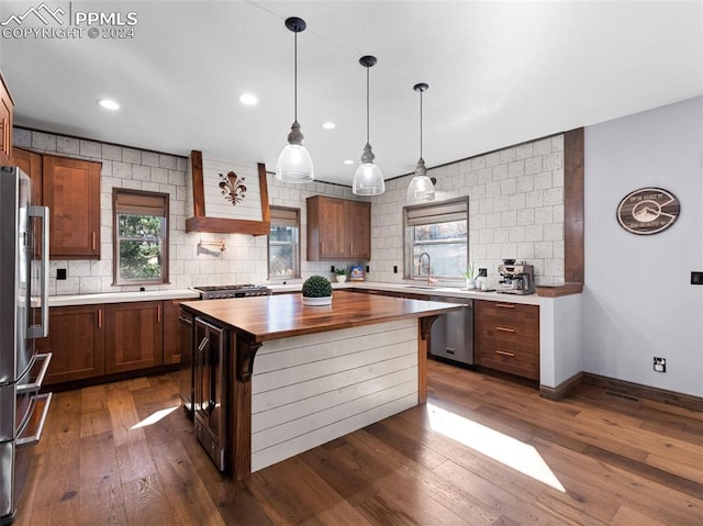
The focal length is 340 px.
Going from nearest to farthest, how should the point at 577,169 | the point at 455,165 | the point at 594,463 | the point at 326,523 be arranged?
the point at 326,523
the point at 594,463
the point at 577,169
the point at 455,165

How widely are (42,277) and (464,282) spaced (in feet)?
14.1

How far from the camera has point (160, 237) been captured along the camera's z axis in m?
4.32

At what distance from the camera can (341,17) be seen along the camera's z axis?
1.88 metres

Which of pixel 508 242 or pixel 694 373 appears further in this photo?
pixel 508 242

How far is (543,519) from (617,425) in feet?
4.78

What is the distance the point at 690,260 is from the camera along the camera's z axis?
2885mm

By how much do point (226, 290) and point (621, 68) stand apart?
419cm

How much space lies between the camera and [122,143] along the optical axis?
395 cm

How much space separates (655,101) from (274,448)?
4068 mm

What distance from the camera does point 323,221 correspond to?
5.41 meters

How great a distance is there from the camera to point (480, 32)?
202 centimetres

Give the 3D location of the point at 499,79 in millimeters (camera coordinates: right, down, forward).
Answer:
(1108, -1375, 2553)

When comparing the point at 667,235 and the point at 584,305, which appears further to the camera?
the point at 584,305

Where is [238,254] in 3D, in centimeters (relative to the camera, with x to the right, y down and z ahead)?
(-160, -12, 484)

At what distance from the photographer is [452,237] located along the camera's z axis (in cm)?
488

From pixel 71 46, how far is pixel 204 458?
274 cm

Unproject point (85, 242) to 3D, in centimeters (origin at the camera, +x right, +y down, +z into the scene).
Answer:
(-278, -22, 356)

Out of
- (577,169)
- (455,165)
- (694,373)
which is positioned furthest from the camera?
(455,165)

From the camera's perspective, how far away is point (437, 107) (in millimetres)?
3027

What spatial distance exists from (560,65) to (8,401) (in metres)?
3.78

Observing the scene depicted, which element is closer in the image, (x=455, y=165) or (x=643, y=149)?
(x=643, y=149)

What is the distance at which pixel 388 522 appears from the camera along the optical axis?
163cm
